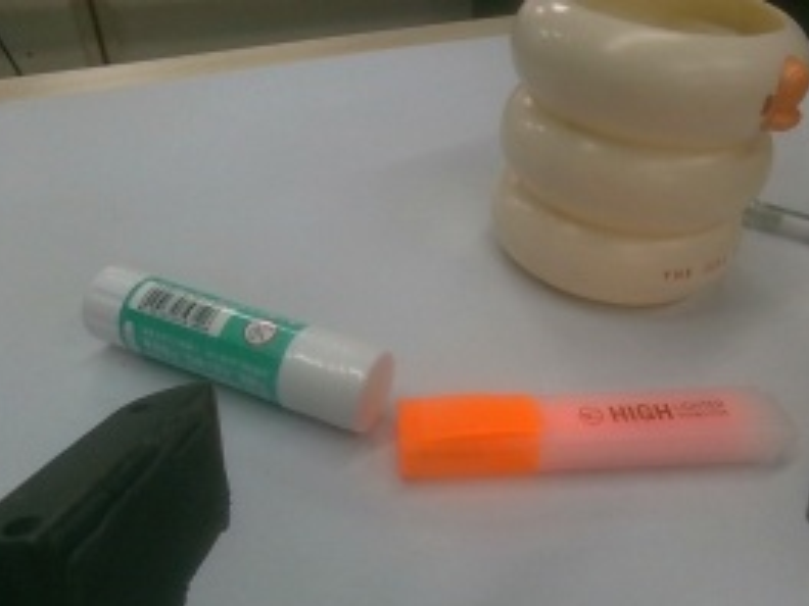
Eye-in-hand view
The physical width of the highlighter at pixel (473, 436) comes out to 21 mm.
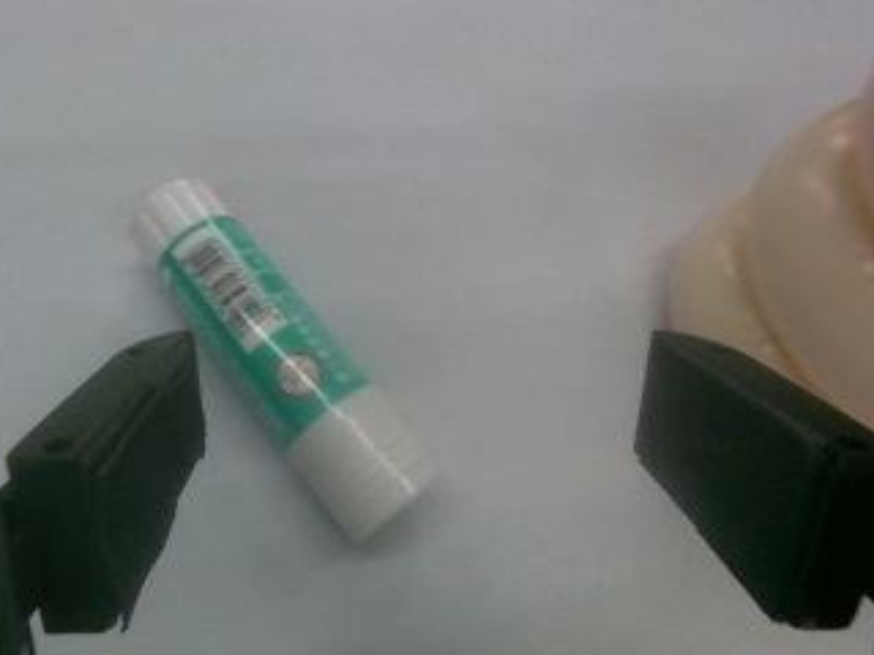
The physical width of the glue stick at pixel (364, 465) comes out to 23 mm.
